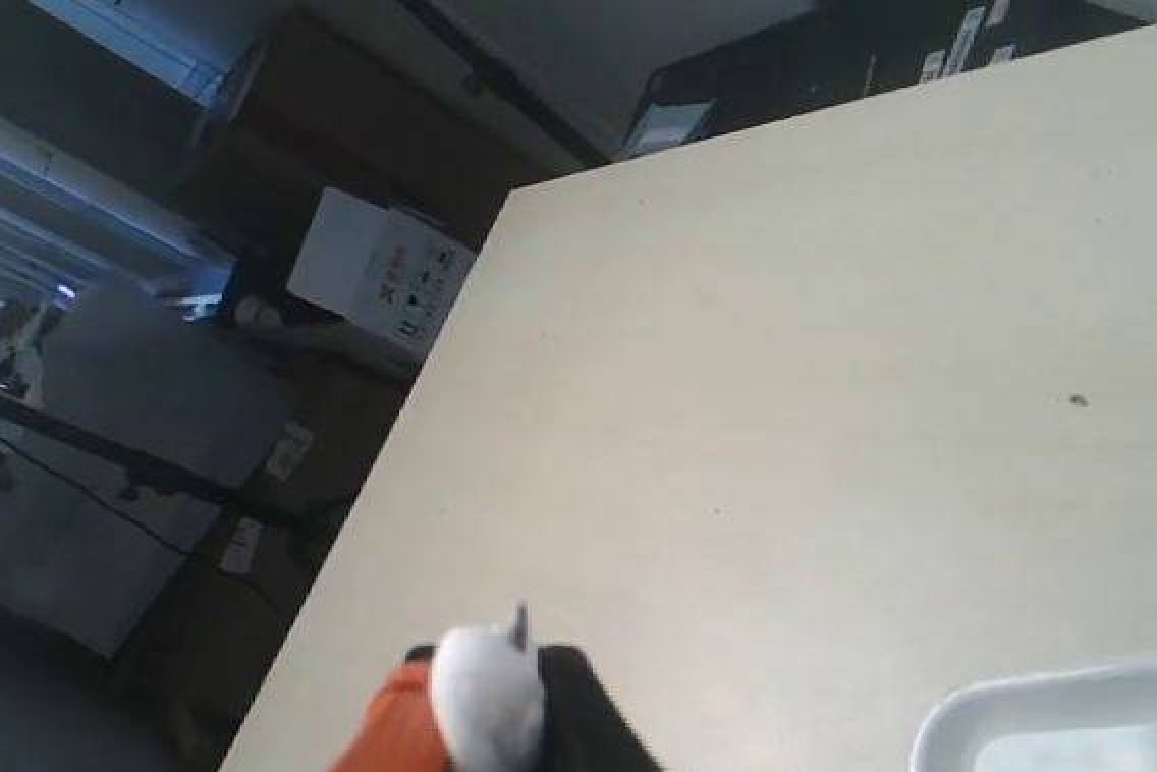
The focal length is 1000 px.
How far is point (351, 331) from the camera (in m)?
1.686
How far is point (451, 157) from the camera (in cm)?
184.7
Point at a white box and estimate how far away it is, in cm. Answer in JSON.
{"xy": [371, 265], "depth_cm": 167.0}
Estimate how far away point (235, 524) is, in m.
1.864
